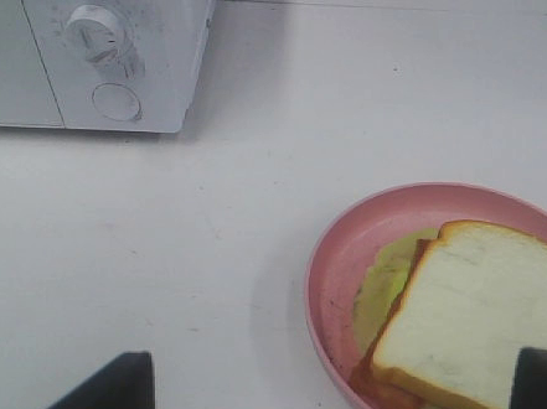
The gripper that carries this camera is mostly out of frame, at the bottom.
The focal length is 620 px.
Relative to the gripper, how far over to the left or right is the sandwich located at x=453, y=298? Reply in plain English.
Answer:
77 mm to the right or so.
How far forward is the round button located at x=117, y=102, measured from the fingertips along where the gripper points? Reply in plain English.
Answer:
It's 392 mm.
gripper axis vs the pink plate located at x=396, y=213: inside 44 mm? (Y/N)
Answer:
N
